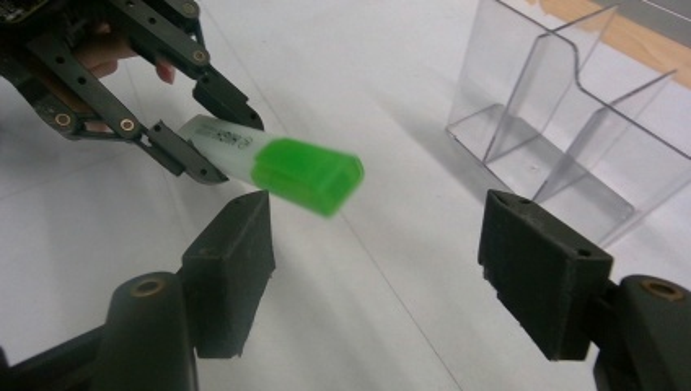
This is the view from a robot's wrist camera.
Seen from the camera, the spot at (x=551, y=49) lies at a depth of 16.2 cm.
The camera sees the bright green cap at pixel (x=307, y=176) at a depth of 13.9 cm.
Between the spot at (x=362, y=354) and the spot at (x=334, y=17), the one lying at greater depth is the spot at (x=334, y=17).
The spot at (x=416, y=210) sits 22.4 cm from the camera.
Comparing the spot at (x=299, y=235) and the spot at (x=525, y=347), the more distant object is the spot at (x=299, y=235).
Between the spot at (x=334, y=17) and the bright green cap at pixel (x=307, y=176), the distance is 29.2 cm.
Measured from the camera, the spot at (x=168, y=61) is 18.1 cm away.
